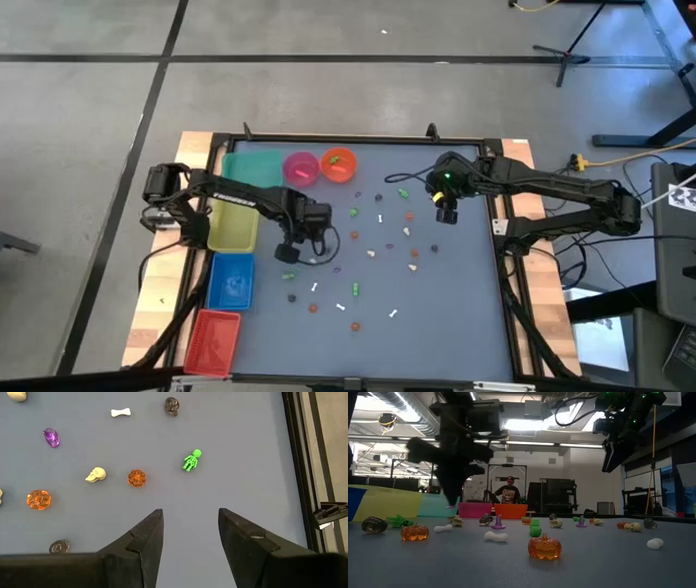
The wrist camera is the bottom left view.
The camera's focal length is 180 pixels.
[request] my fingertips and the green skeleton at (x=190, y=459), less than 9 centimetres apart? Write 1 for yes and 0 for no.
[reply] 0
